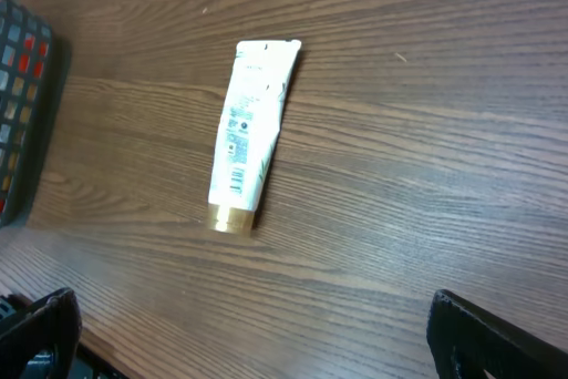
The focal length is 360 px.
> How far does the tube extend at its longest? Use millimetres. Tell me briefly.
It's 208 mm long.
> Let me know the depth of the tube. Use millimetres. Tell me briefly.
Approximately 371 mm.
